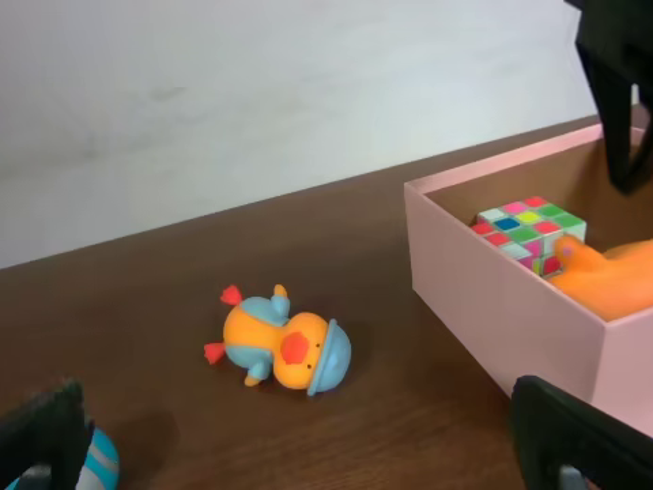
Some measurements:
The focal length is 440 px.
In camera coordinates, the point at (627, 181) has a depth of 22 centimetres.
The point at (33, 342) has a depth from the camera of 42 centimetres.
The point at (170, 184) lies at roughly 59 centimetres from the camera.
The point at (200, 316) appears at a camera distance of 41 centimetres.
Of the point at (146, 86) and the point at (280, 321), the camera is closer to the point at (280, 321).
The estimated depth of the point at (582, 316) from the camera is 20 centimetres.
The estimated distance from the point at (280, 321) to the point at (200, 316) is 13 centimetres.
